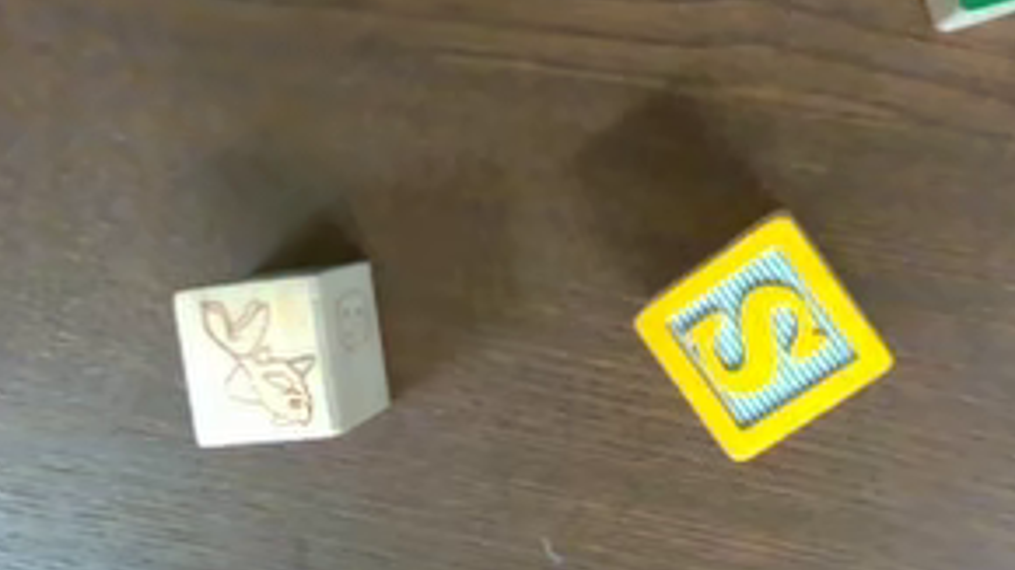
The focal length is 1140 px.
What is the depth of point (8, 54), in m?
0.25
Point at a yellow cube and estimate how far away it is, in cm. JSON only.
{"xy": [764, 340], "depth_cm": 18.3}
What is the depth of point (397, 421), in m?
0.24
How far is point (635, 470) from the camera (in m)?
0.22
